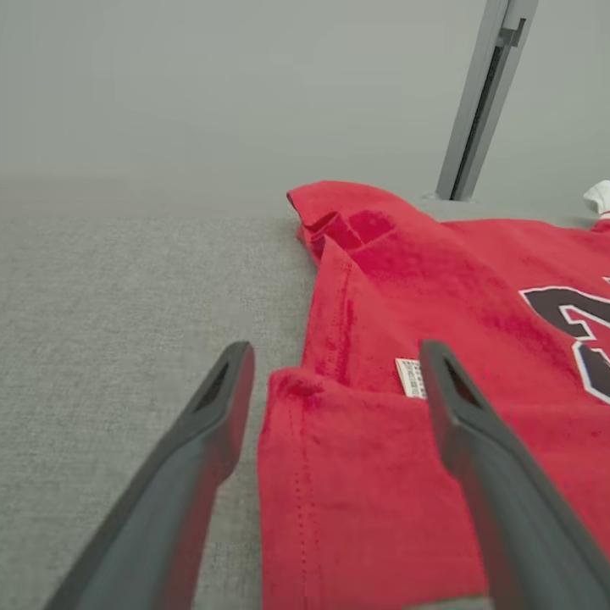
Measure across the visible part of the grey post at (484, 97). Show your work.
True size ≈ 6.6 cm
Edges: (463, 90), (503, 104)
Size in the image = √((503 − 463)² + (104 − 90)²) = 42 px
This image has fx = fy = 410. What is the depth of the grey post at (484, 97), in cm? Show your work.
Depth = focal length × true size ÷ size in the image = 410 × 6.6 ÷ 42 = 64.4 cm
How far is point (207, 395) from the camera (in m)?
0.088
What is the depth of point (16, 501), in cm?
13.7
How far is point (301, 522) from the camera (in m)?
0.129
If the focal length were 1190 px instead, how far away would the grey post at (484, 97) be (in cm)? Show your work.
Depth = focal length × true size ÷ size in the image = 1190 × 6.6 ÷ 42 = 187.0 cm
